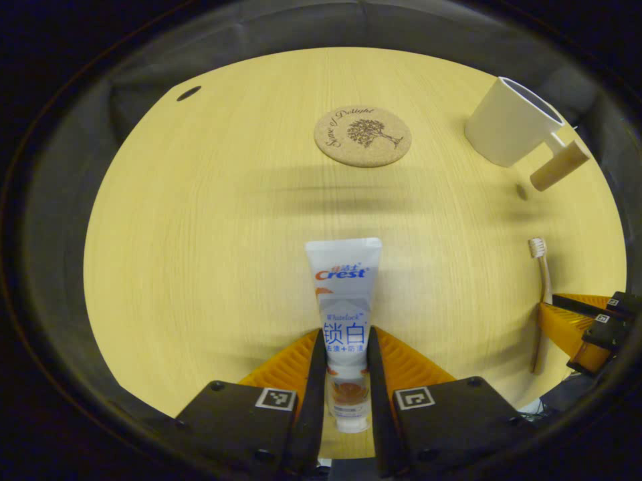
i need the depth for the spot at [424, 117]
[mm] 203 mm
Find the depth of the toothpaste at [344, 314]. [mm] 116 mm
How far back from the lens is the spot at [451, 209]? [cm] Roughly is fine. 17 cm
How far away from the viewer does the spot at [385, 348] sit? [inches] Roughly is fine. 4 in
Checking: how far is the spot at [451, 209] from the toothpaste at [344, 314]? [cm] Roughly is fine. 15 cm
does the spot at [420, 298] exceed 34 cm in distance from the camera no
